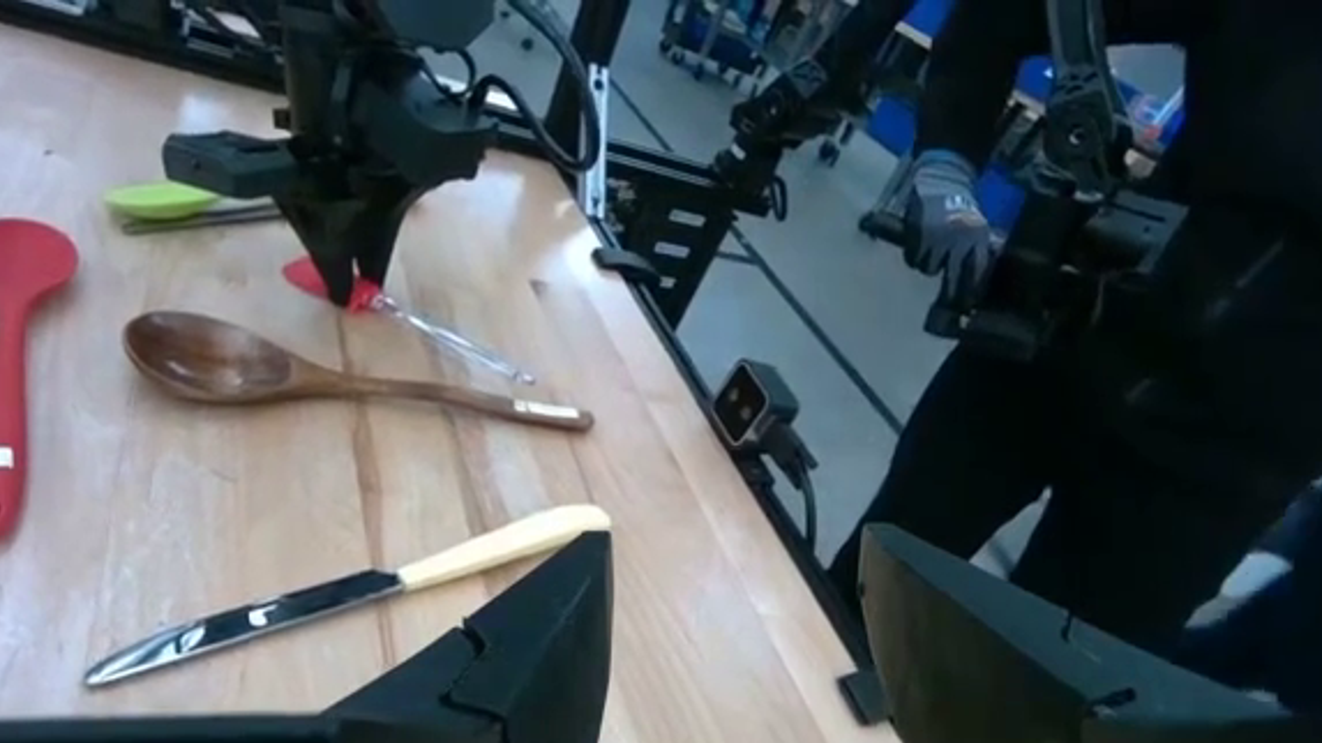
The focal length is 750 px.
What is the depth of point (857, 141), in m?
4.902
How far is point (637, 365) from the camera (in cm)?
52.5
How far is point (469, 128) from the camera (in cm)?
38.7
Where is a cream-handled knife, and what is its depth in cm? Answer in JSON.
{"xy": [545, 531], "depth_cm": 35.1}
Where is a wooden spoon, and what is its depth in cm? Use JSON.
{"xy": [206, 358], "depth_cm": 34.6}
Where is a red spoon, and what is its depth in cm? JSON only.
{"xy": [17, 254], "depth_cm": 35.3}
